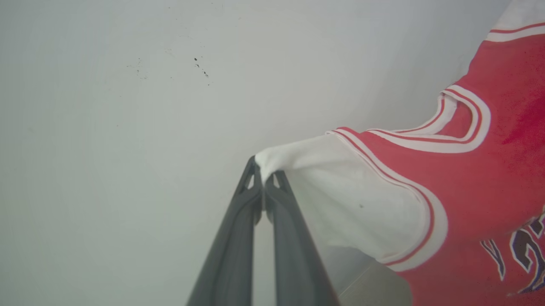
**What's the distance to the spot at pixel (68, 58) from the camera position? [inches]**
The camera is 10.9 inches from the spot at pixel (68, 58).

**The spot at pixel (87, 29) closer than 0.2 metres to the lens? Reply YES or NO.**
NO

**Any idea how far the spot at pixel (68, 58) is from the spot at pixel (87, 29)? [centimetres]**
roughly 4.7 centimetres

